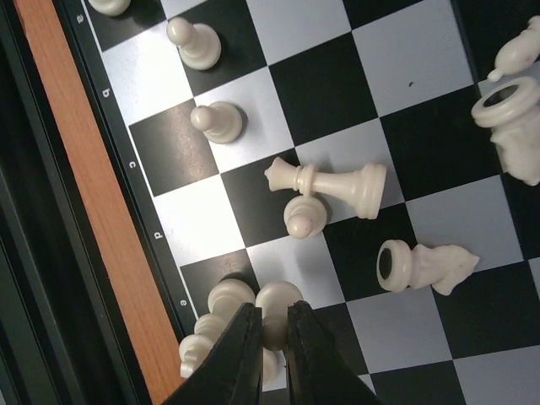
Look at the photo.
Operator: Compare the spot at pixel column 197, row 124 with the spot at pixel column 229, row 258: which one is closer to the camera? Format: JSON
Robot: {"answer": "spot at pixel column 197, row 124"}
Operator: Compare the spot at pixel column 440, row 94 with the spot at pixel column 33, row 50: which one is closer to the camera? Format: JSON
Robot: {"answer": "spot at pixel column 440, row 94"}
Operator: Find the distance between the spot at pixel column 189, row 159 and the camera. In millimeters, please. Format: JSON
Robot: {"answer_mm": 134}
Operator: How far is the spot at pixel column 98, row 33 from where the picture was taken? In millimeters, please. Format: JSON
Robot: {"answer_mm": 135}
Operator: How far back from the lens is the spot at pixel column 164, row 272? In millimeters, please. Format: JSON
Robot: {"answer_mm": 144}
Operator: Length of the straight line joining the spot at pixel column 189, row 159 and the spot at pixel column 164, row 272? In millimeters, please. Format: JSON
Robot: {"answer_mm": 51}
